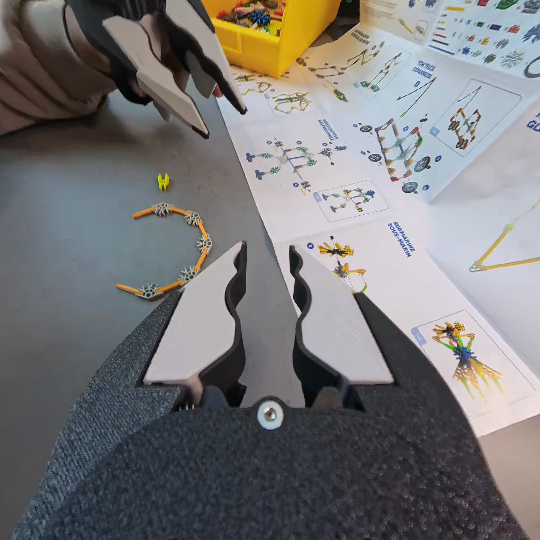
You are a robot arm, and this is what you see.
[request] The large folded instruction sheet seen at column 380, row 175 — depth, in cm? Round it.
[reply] About 27 cm
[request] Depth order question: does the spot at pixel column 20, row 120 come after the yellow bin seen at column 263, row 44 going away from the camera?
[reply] No
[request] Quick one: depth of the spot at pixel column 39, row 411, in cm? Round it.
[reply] About 16 cm
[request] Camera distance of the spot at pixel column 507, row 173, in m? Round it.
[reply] About 0.20 m
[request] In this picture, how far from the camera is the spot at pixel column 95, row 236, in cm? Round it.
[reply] About 22 cm
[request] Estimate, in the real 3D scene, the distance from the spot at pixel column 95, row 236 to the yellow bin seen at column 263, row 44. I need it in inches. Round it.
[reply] About 13 in
